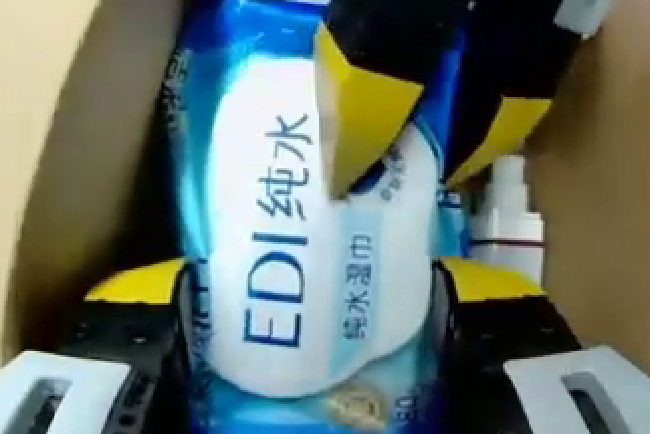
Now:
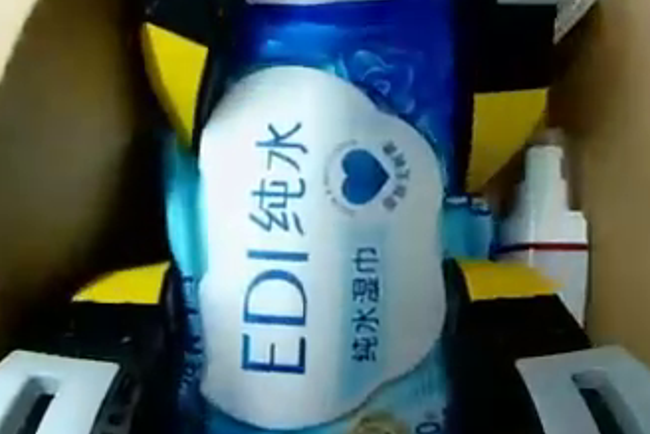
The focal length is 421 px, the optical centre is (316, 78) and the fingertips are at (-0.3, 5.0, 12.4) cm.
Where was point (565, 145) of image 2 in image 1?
[527, 154]
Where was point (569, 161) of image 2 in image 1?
[530, 168]
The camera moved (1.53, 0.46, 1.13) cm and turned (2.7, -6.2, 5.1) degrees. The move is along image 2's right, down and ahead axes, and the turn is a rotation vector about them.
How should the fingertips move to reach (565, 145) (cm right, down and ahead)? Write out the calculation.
Match in image 1: (527, 154)
Lens distortion: too large to triangulate
Depth ≈ 13.4 cm
Right of the camera ≈ 9.2 cm
Down from the camera ≈ 2.5 cm
From the fingertips = (right, down, depth) - fingertips = (9.2, 2.5, 13.4) - (-0.3, 5.0, 12.4) = (9.5, -2.5, 1.0) cm
Between the fingers? no
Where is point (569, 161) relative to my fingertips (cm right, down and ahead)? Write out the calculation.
Match in image 1: (530, 168)
Lens distortion: too large to triangulate
Depth ≈ 13.2 cm
Right of the camera ≈ 9.3 cm
Down from the camera ≈ 3.0 cm
From the fingertips = (right, down, depth) - fingertips = (9.3, 3.0, 13.2) - (-0.3, 5.0, 12.4) = (9.6, -2.0, 0.8) cm
Between the fingers? no
